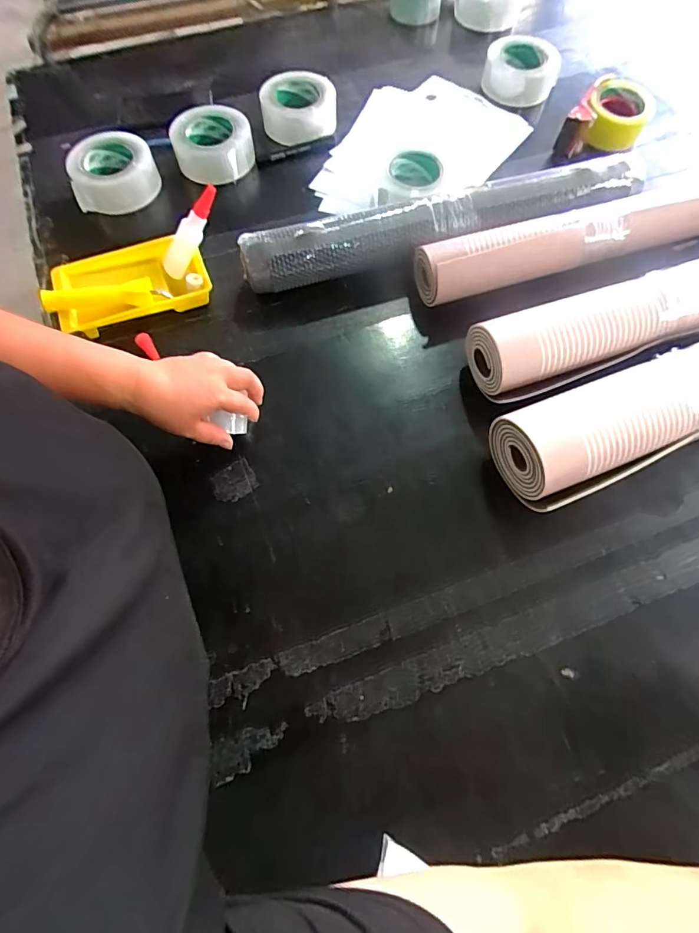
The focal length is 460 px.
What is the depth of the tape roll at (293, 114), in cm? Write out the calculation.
Edges: (260, 107), (337, 107)
True size ≈ 13.6 cm
Apparent size = 337 − 260 = 77 px
Depth = focal length × true size ÷ apparent size = 460 × 13.6 ÷ 77 = 81.2 cm
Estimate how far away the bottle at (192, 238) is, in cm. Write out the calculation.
Edges: (214, 186), (169, 276)
True size ≈ 14.3 cm
Apparent size = √((214 − 169)² + (276 − 186)²) = 101 px
Depth = focal length × true size ÷ apparent size = 460 × 14.3 ÷ 101 = 65.1 cm
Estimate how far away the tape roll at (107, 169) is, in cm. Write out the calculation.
Edges: (66, 173), (159, 173)
True size ≈ 15.2 cm
Apparent size = 159 − 66 = 93 px
Depth = focal length × true size ÷ apparent size = 460 × 15.2 ÷ 93 = 75.2 cm
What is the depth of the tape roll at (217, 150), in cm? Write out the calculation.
Edges: (171, 146), (254, 146)
True size ≈ 13.9 cm
Apparent size = 254 − 171 = 83 px
Depth = focal length × true size ÷ apparent size = 460 × 13.9 ÷ 83 = 77.0 cm
